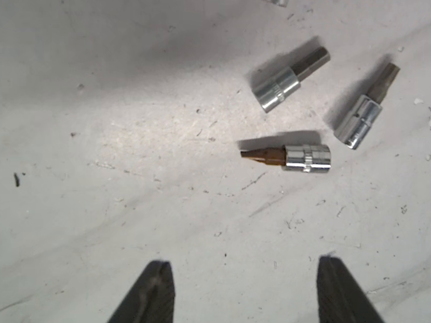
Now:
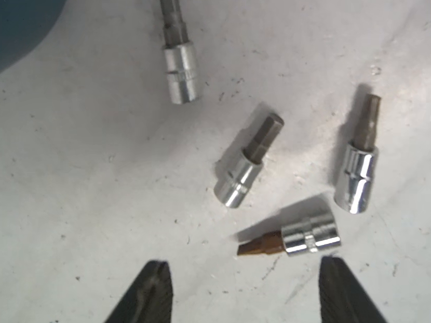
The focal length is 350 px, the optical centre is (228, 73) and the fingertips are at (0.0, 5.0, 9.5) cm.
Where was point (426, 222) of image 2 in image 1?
[377, 179]
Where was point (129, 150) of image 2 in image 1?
[192, 28]
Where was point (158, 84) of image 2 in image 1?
out of view
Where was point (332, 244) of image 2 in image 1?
[322, 169]
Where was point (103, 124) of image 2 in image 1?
out of view
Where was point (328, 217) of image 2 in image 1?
[325, 148]
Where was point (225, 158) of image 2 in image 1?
[268, 70]
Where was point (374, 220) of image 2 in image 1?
[345, 165]
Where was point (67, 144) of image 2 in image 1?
out of view
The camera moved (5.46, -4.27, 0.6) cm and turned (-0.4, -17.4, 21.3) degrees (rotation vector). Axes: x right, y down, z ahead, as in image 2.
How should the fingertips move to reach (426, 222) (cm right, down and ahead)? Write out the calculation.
In image 1: (377, 179)
Lens distortion: small
Corrected for the turn = (377, 179) rotated by (0.4, 17.4, -21.3) degrees = (562, 102)
Disparity in x = 562 − 426 = 136 px
Pixels from centre = 562 − 228 = 334 px
Depth = (focal length × move right − pixels from centre × move ahead) / disparity = (350 × 5.46 − 334 × 0.6) / 136 = (1911 − 200.4) / 136 = 1710.6 / 136 = 12.6 cm
Right of the camera ≈ 7.1 cm
Down from the camera ≈ 5.0 cm
Offset = (right, down, depth) − fingertips = (7.1, 5.0, 12.6) − (0.0, 5.0, 9.5) = (7.1, 0.0, 3.1) cm
If I closed now, would that point be between the fingertips? no
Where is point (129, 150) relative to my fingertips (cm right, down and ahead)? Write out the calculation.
In image 1: (192, 28)
Lens distortion: small
Corrected for the turn = (192, 28) rotated by (0.4, 17.4, -21.3) degrees = (282, 22)
Disparity in x = 282 − 129 = 153 px
Pixels from centre = 282 − 228 = 54 px
Depth = (focal length × move right − pixels from centre × move ahead) / disparity = (350 × 5.46 − 54 × 0.6) / 153 = (1911 − 32.4) / 153 = 1878.6 / 153 = 12.3 cm
Right of the camera = (x − centre x) × depth / focal length = (129 − 228) × 12.3 / 350 = -3.5 cm
Down from the camera = (y − centre y) × depth / focal length = (150 − 73) × 12.3 / 350 = 2.7 cm
Offset = (right, down, depth) − fingertips = (-3.5, 2.7, 12.3) − (0.0, 5.0, 9.5) = (-3.5, -2.3, 2.8) cm
If I closed now, would that point be between the fingertips? no
